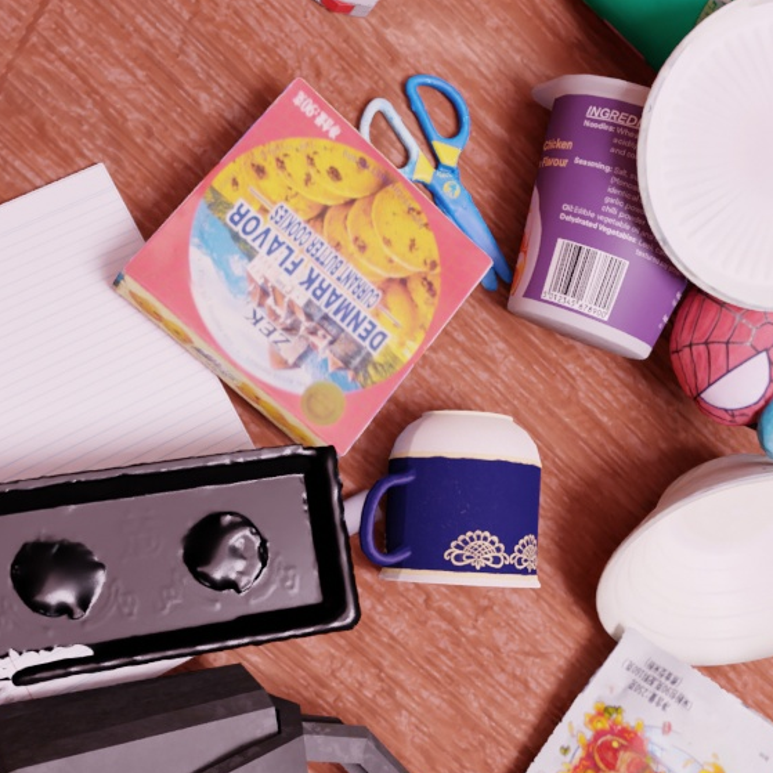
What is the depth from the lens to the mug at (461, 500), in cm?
66.9
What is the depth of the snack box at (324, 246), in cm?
66.3
